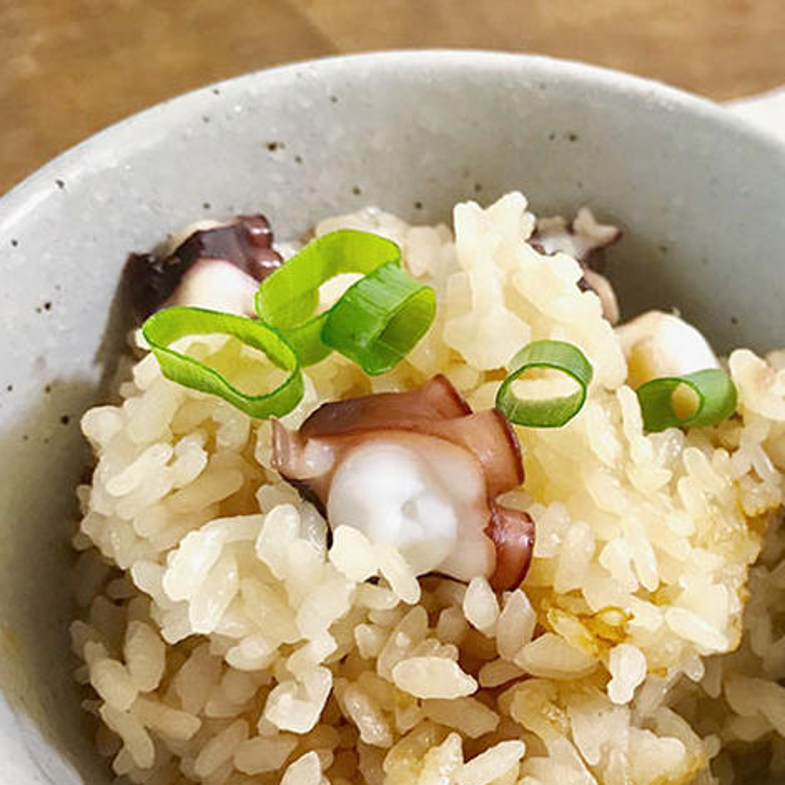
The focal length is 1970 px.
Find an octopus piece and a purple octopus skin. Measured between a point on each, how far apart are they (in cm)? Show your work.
Octopus piece: at (416, 478), depth: about 20.2 cm
Purple octopus skin: at (195, 248), depth: about 22.8 cm
Gap in the image plane: about 3.8 cm
Depth gap = 22.8 - 20.2 = 2.6 cm
Total distance = sqrt(gap in the image plane^2 + depth gap^2) = sqrt(3.8^2 + 2.6^2) = 4.6 cm
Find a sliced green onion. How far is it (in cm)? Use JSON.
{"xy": [213, 378], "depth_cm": 20.7}
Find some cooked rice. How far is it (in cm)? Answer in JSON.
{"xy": [446, 679], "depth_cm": 20.0}
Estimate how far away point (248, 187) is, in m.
0.245
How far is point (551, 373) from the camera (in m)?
0.216
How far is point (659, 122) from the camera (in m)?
0.248
